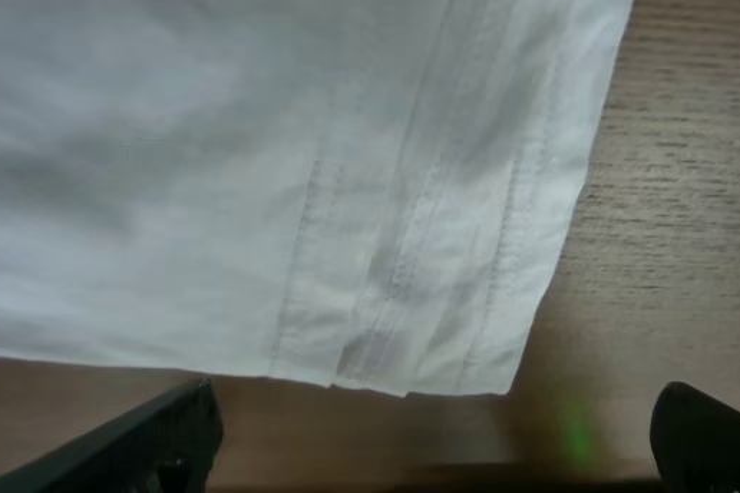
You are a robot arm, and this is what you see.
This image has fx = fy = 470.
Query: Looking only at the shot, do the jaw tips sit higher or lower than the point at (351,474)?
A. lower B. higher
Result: B. higher
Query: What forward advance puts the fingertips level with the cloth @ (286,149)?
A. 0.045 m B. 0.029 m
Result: A. 0.045 m
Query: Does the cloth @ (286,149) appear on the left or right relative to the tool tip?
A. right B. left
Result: B. left
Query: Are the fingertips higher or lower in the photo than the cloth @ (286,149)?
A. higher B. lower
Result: B. lower
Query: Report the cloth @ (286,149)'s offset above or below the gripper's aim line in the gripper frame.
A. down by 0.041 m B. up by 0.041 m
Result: B. up by 0.041 m
